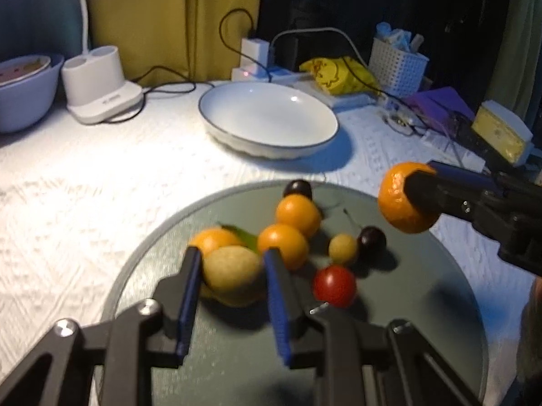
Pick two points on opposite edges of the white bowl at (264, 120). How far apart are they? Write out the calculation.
Real span ≈ 17.1 cm
Edge pixels: (198, 110), (337, 131)
Span in pixels = √((337 − 198)² + (131 − 110)²) = 141 px
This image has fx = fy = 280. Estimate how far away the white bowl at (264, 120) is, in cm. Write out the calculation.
Distance from the camera = focal length × real span ÷ span in pixels = 280 × 17.1 ÷ 141 = 34.0 cm
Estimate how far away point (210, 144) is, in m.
0.315
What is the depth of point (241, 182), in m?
0.271
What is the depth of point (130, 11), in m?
0.326
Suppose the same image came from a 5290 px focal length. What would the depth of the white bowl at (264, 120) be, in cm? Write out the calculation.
Distance from the camera = focal length × real span ÷ span in pixels = 5290 × 17.1 ÷ 141 = 641.6 cm
